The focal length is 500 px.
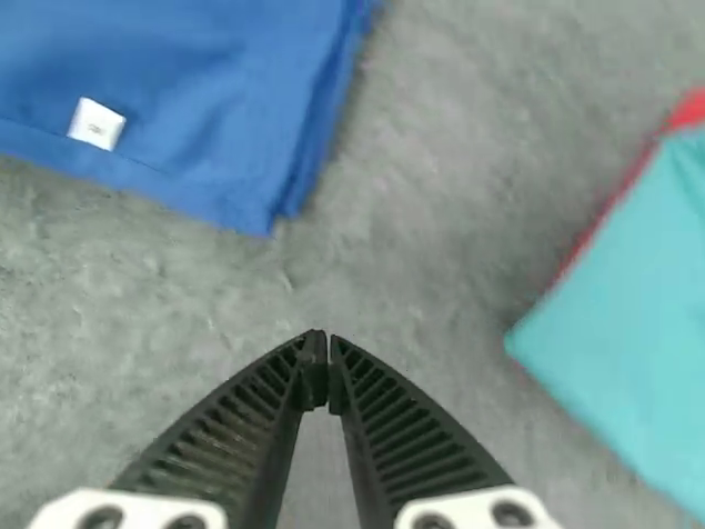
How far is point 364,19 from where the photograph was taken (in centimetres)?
23.6

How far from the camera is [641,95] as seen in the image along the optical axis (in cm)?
26.2

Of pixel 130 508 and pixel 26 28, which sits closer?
pixel 130 508

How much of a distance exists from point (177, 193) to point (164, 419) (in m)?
0.103

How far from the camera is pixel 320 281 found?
0.791ft

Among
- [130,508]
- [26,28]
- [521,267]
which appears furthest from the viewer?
[521,267]

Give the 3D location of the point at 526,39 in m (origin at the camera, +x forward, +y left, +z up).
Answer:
(0.250, -0.086, 0.112)

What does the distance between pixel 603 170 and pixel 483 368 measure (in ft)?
0.391

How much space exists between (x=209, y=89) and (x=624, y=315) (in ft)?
0.696

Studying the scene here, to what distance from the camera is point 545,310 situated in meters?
0.232

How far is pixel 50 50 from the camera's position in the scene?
20.6 centimetres

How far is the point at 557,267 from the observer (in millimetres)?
260

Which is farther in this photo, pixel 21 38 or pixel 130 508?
pixel 21 38

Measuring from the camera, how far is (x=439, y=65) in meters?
0.244

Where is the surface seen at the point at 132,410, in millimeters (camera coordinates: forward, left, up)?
(230, 100, -67)

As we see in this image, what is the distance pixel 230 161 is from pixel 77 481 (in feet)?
0.525

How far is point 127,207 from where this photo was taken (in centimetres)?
22.6

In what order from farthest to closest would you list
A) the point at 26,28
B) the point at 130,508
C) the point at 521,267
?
the point at 521,267 > the point at 26,28 > the point at 130,508

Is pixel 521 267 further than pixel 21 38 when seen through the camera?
Yes

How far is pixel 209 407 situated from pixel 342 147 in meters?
0.165

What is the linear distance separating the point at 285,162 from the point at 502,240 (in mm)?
115

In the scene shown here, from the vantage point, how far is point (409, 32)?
24.1 cm

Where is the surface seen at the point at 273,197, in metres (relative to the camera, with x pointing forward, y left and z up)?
(0.222, 0.035, 0.030)
